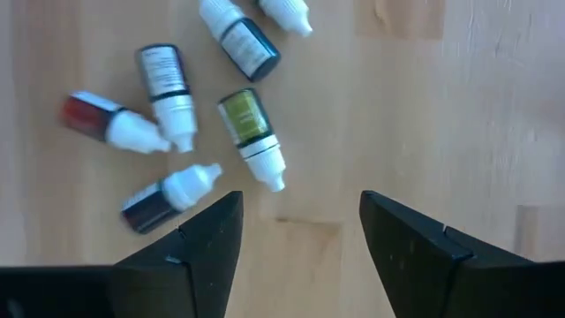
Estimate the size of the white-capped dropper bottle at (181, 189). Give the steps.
True size ≈ 4.8 cm
Opposite edges: (126, 221), (220, 168)
Size in the image = √((220 − 126)² + (221 − 168)²) = 108 px
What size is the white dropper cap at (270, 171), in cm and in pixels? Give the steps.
True size ≈ 2.1 cm
Opposite edges: (262, 152), (279, 191)
Size in the image = √((279 − 262)² + (191 − 152)²) = 43 px
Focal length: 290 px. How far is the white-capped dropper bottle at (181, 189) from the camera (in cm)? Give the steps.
Distance = focal length × true size ÷ size in the image = 290 × 4.8 ÷ 108 = 12.9 cm
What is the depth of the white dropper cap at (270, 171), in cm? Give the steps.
Distance = focal length × true size ÷ size in the image = 290 × 2.1 ÷ 43 = 14.2 cm
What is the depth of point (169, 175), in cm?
13.2
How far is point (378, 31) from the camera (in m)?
0.139
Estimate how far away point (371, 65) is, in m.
0.140
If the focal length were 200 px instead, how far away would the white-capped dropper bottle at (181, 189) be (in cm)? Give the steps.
Distance = focal length × true size ÷ size in the image = 200 × 4.8 ÷ 108 = 8.9 cm
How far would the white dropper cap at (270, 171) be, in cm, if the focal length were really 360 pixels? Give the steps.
Distance = focal length × true size ÷ size in the image = 360 × 2.1 ÷ 43 = 17.6 cm
